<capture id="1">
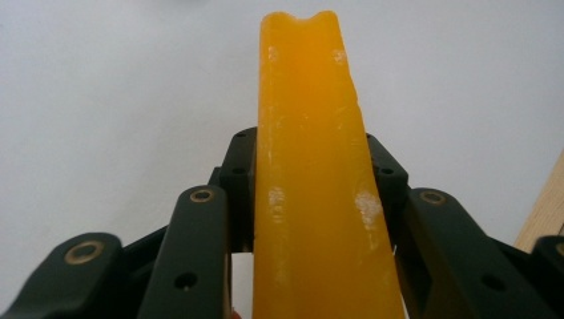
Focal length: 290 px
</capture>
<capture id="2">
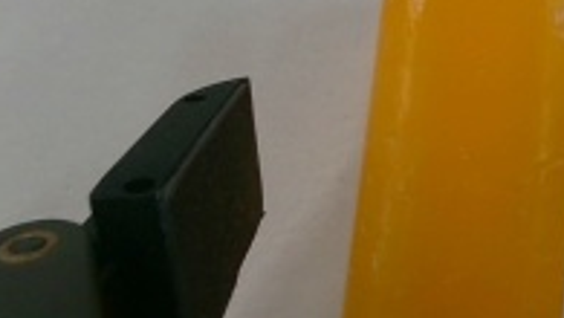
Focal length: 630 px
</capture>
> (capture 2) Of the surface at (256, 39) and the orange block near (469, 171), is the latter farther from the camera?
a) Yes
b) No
b
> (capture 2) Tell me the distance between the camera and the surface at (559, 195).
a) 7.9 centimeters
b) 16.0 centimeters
a
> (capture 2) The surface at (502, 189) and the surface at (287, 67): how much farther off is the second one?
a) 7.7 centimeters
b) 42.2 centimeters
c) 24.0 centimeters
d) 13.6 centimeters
a
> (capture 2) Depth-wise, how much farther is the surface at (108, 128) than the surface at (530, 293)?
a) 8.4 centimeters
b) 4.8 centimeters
a
